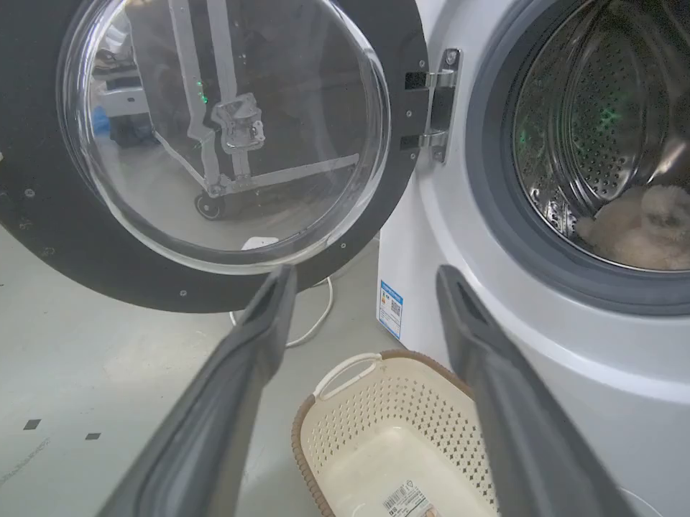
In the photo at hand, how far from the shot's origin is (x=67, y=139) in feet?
1.006

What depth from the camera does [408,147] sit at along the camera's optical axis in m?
0.458

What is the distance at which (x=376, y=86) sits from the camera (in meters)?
0.396

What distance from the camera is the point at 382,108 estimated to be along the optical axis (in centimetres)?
41.1

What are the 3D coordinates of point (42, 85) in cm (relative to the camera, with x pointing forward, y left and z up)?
(28.4, 24.9, 14.2)

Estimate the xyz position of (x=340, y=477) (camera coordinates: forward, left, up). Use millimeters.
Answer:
(522, 7, -327)

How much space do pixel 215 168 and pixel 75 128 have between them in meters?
0.120

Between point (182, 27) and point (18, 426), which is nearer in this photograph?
point (182, 27)

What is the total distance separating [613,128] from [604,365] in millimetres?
474

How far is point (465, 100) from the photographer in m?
0.428

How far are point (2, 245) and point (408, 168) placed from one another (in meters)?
1.326

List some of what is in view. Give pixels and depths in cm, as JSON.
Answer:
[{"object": "door", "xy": [6, 194], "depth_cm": 29.8}, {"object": "basket", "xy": [359, 403], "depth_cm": 53.8}, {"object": "machine", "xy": [617, 373], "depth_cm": 35.7}]

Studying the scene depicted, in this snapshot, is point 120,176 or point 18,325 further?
point 18,325

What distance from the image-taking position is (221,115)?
34.2cm

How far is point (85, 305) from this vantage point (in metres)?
0.864

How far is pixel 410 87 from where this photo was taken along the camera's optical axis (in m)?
0.420

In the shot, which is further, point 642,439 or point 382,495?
point 382,495

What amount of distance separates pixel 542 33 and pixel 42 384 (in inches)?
38.24
